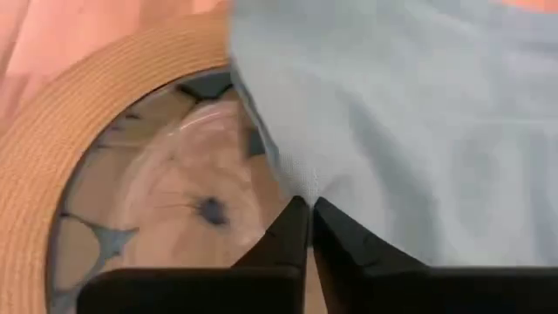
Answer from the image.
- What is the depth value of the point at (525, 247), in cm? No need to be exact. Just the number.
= 21
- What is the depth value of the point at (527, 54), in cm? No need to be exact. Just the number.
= 27
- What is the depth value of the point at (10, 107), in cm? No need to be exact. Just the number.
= 20
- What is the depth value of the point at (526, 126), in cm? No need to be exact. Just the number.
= 24
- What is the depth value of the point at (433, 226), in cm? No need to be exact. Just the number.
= 20
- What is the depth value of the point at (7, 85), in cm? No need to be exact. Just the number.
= 21
